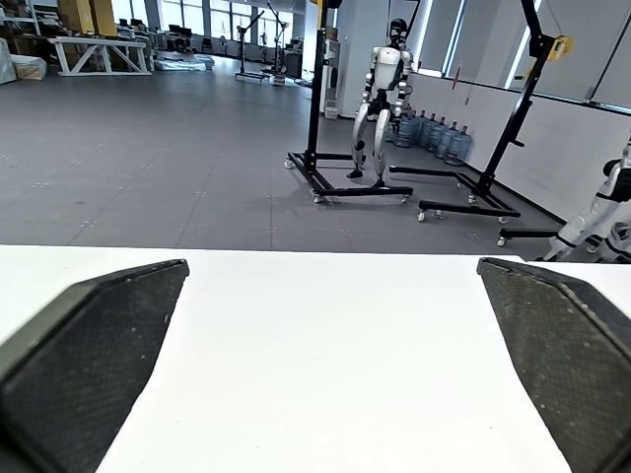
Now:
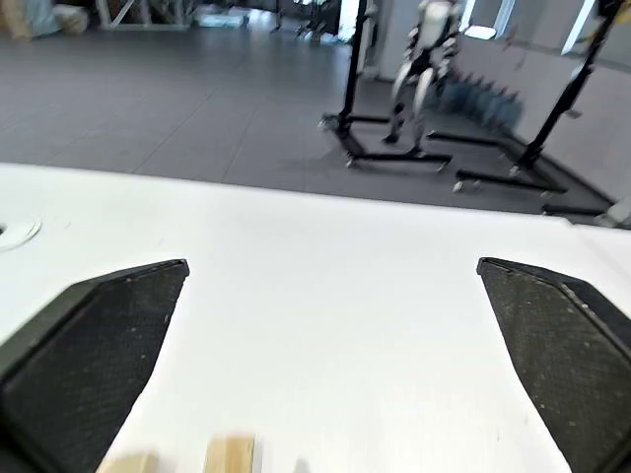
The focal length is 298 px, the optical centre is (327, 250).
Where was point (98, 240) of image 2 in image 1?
hidden
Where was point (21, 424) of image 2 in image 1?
on the gripper
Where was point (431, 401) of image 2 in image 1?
out of view
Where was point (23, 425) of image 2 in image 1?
on the gripper
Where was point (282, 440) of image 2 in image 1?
out of view
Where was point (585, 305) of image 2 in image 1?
on the gripper
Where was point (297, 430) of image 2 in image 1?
out of view
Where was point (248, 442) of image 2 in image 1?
out of view
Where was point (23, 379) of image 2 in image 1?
on the gripper
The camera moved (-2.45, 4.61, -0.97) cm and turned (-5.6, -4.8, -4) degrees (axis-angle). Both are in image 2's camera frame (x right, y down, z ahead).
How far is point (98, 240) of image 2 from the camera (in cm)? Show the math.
In image 1: hidden, so can't triangulate
Estimated depth ≈ 29.5 cm
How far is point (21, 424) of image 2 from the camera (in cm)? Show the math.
In image 1: it moves with the camera, so can't triangulate
Estimated depth ≈ 4.5 cm
